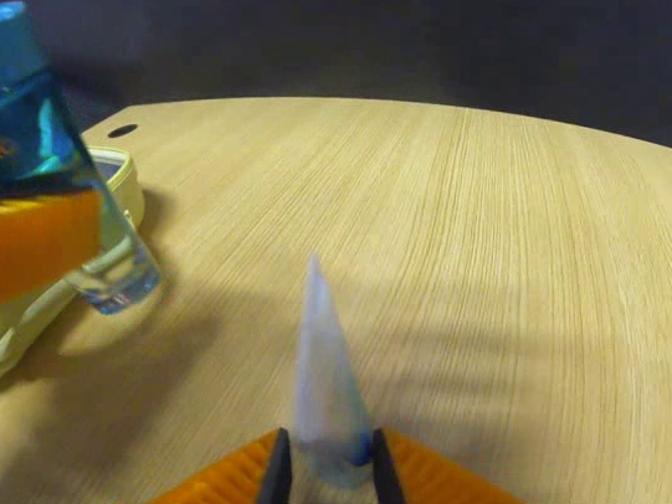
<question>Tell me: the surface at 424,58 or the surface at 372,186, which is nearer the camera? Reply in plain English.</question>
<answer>Between the surface at 424,58 and the surface at 372,186, the one more in the foreground is the surface at 372,186.</answer>
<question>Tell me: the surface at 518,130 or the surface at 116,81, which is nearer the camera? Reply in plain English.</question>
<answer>Between the surface at 518,130 and the surface at 116,81, the one more in the foreground is the surface at 518,130.</answer>
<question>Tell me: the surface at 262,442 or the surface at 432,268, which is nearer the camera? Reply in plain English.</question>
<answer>Between the surface at 262,442 and the surface at 432,268, the one more in the foreground is the surface at 262,442.</answer>
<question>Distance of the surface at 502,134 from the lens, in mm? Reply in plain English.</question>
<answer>The camera sees the surface at 502,134 at a depth of 435 mm.</answer>
